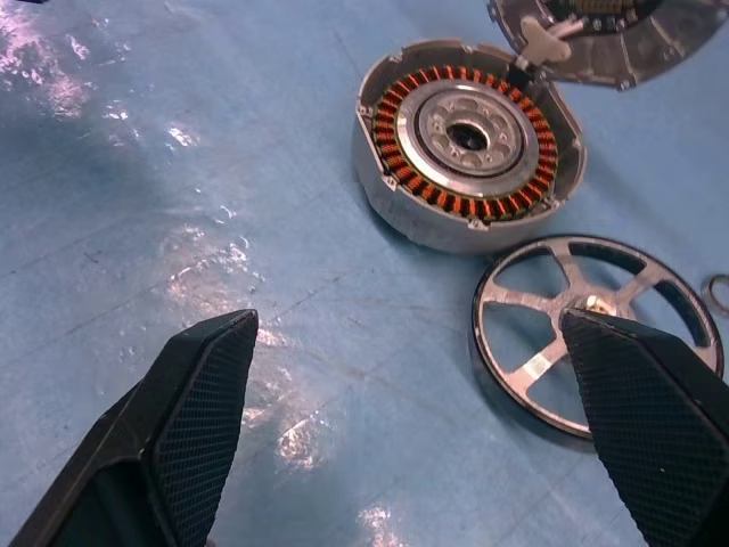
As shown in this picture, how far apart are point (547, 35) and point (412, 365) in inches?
5.36

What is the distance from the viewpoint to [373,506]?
152mm

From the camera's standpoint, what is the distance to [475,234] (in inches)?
6.90

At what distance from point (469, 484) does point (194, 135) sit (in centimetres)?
18.2

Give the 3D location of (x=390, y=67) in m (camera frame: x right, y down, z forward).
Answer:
(0.014, -0.092, 0.199)

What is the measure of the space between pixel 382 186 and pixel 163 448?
0.440ft

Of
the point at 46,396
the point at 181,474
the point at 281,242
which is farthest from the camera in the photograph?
the point at 281,242

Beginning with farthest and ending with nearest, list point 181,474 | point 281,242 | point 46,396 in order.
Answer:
1. point 281,242
2. point 46,396
3. point 181,474

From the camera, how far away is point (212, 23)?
228 mm

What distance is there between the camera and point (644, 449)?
73 millimetres

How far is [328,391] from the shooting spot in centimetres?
16.4

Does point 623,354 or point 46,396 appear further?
point 46,396

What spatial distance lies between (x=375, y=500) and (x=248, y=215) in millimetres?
119

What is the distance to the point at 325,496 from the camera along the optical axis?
0.150m

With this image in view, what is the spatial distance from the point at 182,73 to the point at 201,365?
187mm

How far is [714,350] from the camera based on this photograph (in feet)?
0.546

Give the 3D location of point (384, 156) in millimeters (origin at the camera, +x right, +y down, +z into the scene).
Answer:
(10, -47, 181)

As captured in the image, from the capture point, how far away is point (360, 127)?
182 mm

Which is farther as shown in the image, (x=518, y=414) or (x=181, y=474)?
(x=518, y=414)

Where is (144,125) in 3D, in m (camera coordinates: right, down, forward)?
(-0.095, -0.066, 0.197)

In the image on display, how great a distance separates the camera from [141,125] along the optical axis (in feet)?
0.645

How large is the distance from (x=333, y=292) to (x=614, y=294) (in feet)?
0.374

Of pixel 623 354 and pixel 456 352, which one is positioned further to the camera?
pixel 456 352
